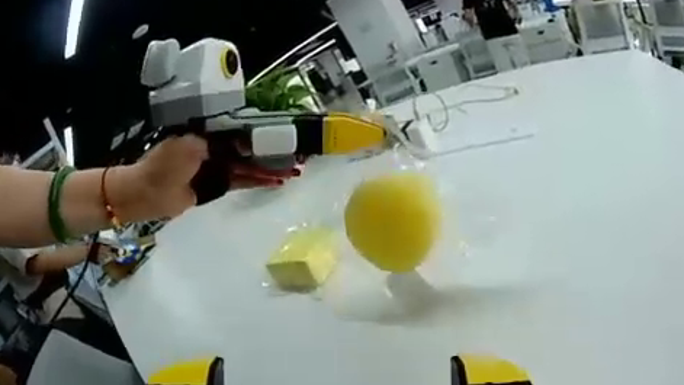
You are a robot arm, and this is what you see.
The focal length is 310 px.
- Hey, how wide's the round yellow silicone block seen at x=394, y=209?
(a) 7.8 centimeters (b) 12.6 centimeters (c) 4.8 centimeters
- (a)
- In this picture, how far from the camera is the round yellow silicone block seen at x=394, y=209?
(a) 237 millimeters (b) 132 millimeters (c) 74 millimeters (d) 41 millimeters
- (a)
